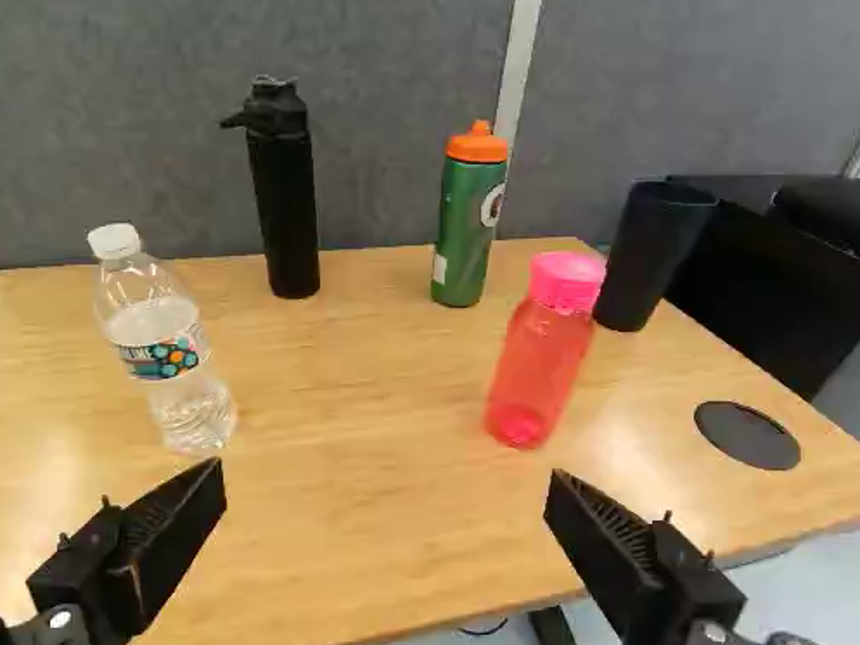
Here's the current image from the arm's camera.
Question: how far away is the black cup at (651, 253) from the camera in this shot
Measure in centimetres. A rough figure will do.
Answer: 47 cm.

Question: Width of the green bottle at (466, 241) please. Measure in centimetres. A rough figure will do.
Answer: 7 cm.

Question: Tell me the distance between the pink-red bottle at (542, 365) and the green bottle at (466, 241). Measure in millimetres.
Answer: 251 mm.

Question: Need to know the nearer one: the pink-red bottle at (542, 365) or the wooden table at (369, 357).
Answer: The pink-red bottle.

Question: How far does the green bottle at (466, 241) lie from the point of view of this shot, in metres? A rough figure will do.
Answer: 0.52 m.

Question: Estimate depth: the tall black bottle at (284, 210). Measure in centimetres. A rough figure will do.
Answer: 51 cm.

